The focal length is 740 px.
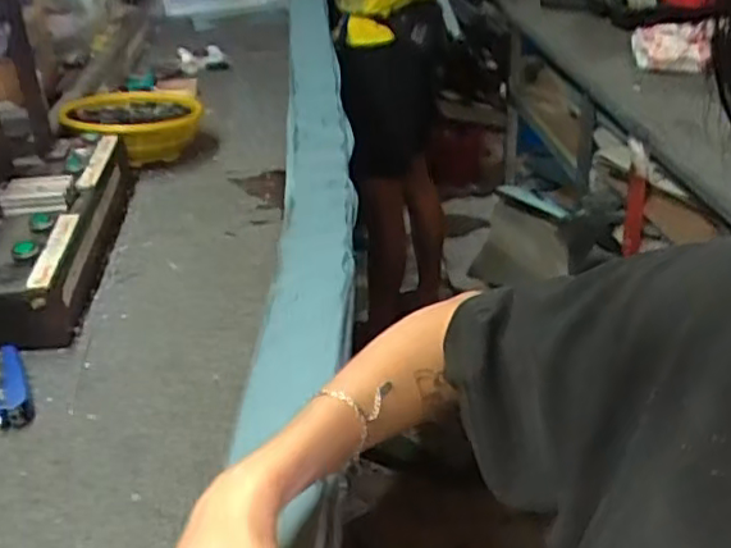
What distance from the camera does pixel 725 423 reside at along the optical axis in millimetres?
247

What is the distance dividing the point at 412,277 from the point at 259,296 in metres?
1.325

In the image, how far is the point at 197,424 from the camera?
27.50 inches

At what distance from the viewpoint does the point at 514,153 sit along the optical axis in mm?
1776

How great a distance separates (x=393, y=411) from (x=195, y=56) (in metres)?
1.422

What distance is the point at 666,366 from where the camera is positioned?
0.967 ft

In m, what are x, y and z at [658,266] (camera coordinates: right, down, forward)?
(0.125, -0.003, 0.321)

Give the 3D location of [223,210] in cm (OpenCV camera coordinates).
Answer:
(-20.6, -9.2, 106.1)

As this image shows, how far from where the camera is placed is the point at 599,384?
34.0cm

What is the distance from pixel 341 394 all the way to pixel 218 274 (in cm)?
55.8

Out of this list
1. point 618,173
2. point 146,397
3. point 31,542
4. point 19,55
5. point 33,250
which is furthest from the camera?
point 618,173

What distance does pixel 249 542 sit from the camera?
0.324m

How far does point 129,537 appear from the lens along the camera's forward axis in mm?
586

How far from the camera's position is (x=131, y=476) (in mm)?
642

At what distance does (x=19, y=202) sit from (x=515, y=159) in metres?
1.197

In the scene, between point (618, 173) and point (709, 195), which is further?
point (618, 173)

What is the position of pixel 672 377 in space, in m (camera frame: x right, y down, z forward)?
(0.119, 0.040, 0.291)

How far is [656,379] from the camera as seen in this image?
300 mm

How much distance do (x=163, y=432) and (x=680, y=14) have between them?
98.0 cm

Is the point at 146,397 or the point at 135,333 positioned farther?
the point at 135,333

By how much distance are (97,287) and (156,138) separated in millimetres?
378

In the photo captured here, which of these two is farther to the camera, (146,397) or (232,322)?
(232,322)

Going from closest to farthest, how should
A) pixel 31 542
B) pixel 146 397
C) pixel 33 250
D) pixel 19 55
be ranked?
pixel 31 542
pixel 146 397
pixel 33 250
pixel 19 55
